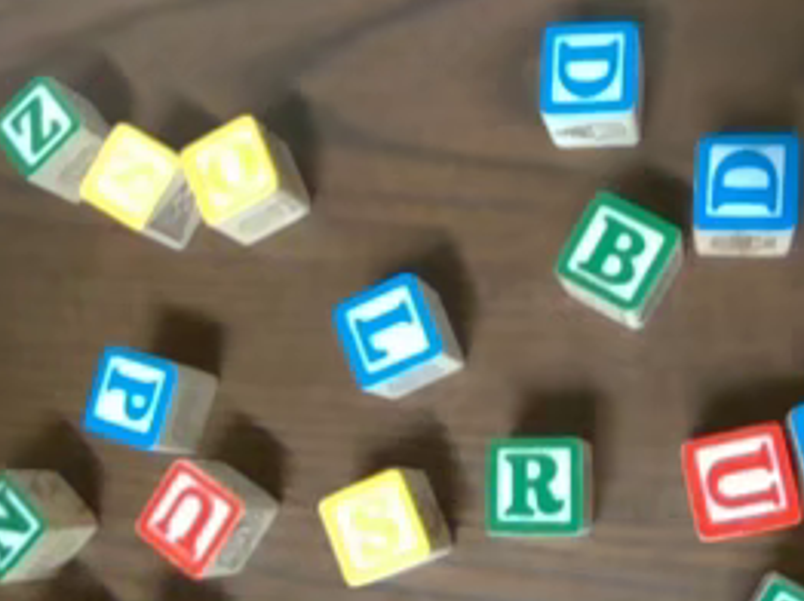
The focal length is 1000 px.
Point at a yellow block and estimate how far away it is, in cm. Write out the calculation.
Location: (133, 173)
Edge pixels: (109, 212), (153, 138)
Apparent size = sqrt((153 - 109)^2 + (212 - 138)^2) = 86 px
Real size ≈ 3.0 cm
Depth = focal length * real size / apparent size = 1000 * 3.0 / 86 = 34.9 cm
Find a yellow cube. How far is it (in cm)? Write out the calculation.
Location: (378, 513)
Edge pixels: (332, 546), (434, 505)
Apparent size = sqrt((434 - 332)^2 + (546 - 505)^2) = 110 px
Real size ≈ 3.5 cm
Depth = focal length * real size / apparent size = 1000 * 3.5 / 110 = 31.8 cm
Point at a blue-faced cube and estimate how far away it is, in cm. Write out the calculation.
Location: (391, 323)
Edge pixels: (374, 289), (419, 387)
Apparent size = sqrt((419 - 374)^2 + (387 - 289)^2) = 108 px
Real size ≈ 3.5 cm
Depth = focal length * real size / apparent size = 1000 * 3.5 / 108 = 32.4 cm
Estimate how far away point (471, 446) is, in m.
0.345
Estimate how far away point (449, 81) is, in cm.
35.7
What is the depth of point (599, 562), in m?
0.331
